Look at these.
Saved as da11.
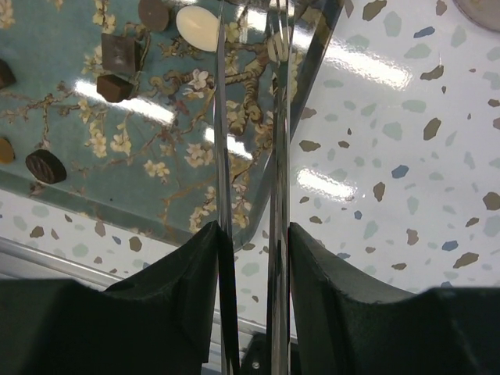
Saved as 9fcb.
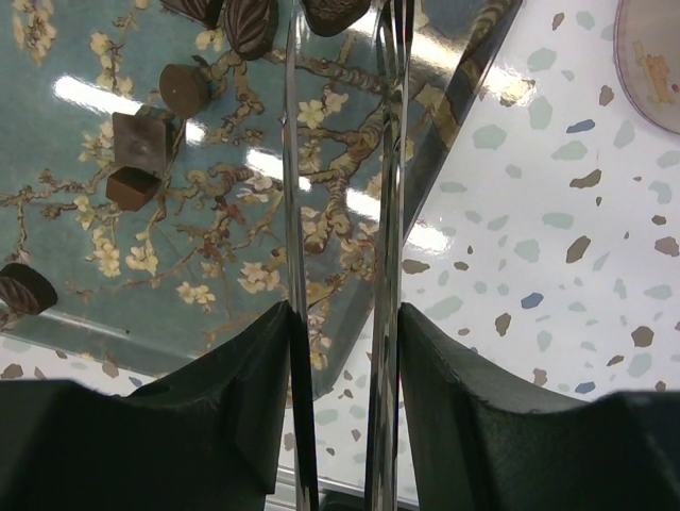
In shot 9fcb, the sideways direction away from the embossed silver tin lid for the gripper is left.
